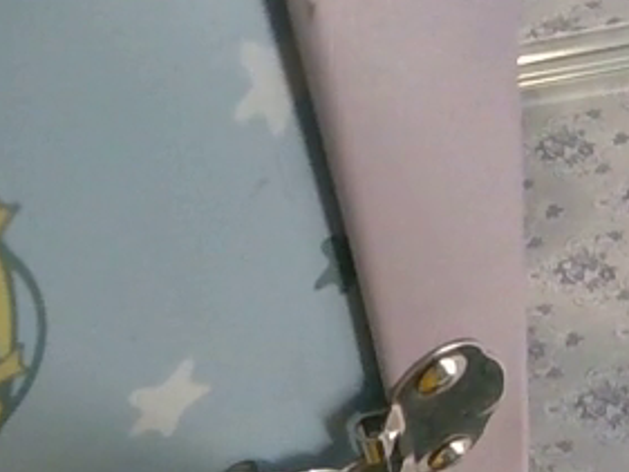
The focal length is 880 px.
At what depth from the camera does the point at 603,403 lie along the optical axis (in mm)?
698

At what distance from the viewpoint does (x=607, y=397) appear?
2.295ft

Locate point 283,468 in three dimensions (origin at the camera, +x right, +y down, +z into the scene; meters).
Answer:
(-0.003, 0.020, 0.075)

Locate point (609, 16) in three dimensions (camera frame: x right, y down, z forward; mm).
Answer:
(249, -183, 781)

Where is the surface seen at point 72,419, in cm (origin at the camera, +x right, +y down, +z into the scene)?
(-1.7, 1.3, 5.8)

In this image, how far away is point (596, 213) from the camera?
2.506ft

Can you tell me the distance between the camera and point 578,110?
80.5cm

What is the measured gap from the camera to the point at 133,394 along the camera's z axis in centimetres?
6.1

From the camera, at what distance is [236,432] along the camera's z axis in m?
0.069

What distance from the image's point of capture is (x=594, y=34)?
0.792 metres

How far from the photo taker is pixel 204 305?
61 millimetres

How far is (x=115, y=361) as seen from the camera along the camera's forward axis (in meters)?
0.059
